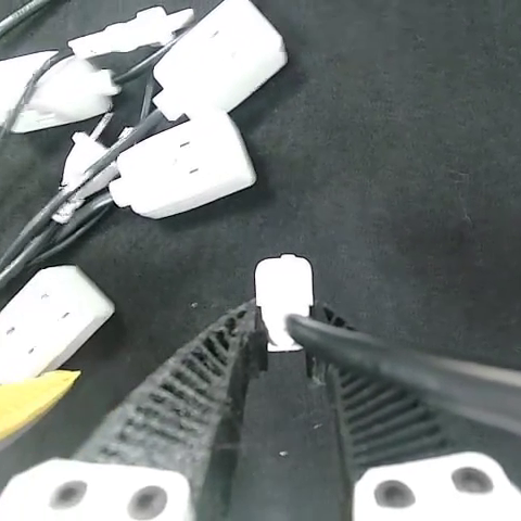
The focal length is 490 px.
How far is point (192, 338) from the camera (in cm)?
21.1
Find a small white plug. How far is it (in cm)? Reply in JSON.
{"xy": [284, 291], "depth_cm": 13.2}
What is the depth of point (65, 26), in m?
0.230
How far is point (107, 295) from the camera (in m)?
0.218
